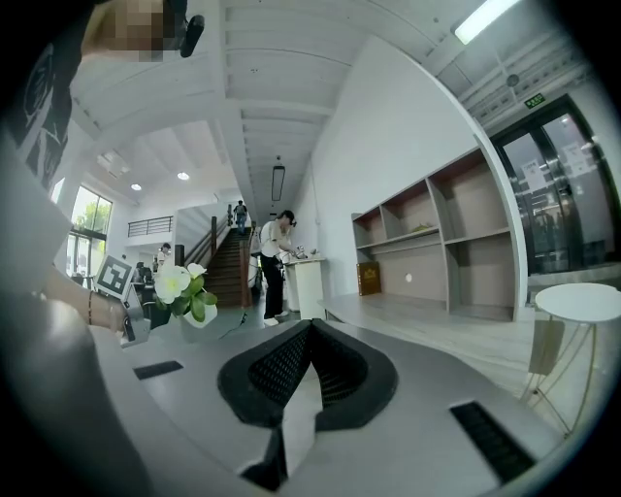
The spot at pixel column 271, row 175 is further than the spot at pixel column 396, row 259 by how much?
approximately 1.94 m
Where along the depth axis is the spot at pixel column 332, row 170, counting from the camera?
approximately 1.61 m
I need the actual distance from the spot at pixel column 332, row 170 to the spot at pixel column 271, row 175, not the on-screen one.
approximately 1.68 m
From where this photo was taken, how far away is the spot at pixel column 384, row 132?
approximately 0.78 m
Which of the spot at pixel column 249, row 189 or the spot at pixel column 319, row 222 is the shorter distance from the camera?
the spot at pixel column 319, row 222
Estimate how far from the lens the spot at pixel column 249, row 141 is.
approximately 1.84 m
